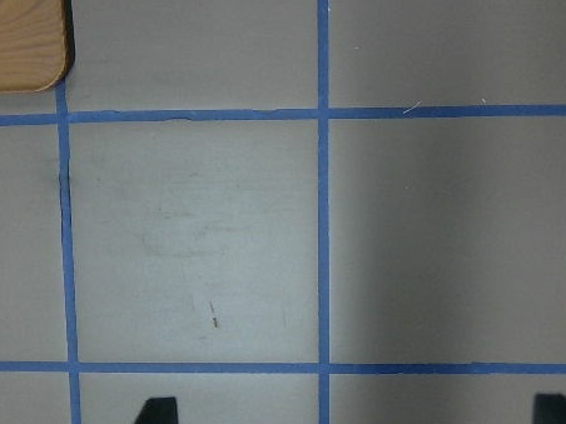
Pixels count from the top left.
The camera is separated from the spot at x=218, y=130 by 20.9 inches.
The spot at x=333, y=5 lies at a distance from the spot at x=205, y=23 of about 4.5 inches.
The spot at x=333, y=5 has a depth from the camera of 20.0 inches.
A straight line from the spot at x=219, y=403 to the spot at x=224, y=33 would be 13.7 inches long.
